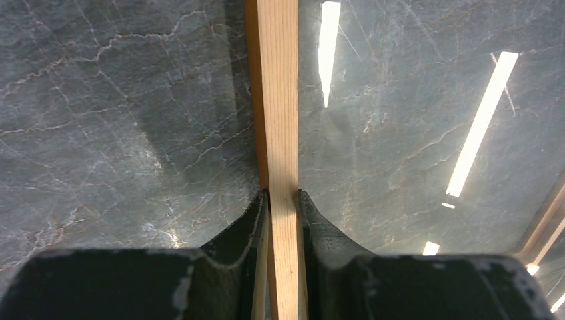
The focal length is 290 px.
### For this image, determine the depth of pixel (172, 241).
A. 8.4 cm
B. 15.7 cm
B

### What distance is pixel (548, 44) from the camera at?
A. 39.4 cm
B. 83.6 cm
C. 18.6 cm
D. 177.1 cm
C

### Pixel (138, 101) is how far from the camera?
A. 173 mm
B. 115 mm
B

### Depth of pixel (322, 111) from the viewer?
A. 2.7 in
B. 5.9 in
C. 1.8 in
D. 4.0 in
B

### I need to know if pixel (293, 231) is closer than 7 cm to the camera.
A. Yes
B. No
B

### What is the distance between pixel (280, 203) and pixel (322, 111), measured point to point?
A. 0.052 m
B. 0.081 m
A

